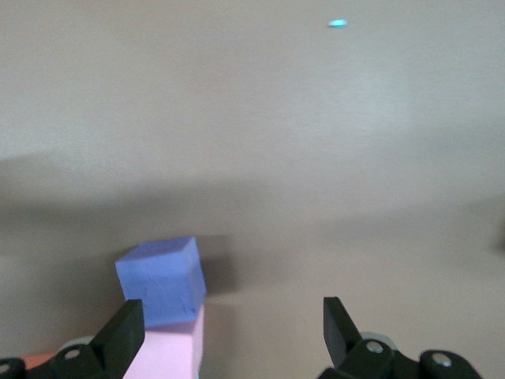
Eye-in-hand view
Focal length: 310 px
(1) Sideways adjustment for the pink block at (170, 353)? (Unit: cm) Return JSON. Use signs: + is right.
Solution: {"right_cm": -6.1}
(2) Relative to where the hand is now, is the blue block at (160, 272) left or right? Return JSON.
Solution: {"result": "left"}
(3) How much farther forward along the approach axis is the blue block at (160, 272) than the fingertips? (Unit: cm) Return JSON.
Solution: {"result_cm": 9.2}
(4) The pink block at (170, 353): does the gripper go up or down in its camera picture to point straight at it? Return JSON.
Solution: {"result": "down"}
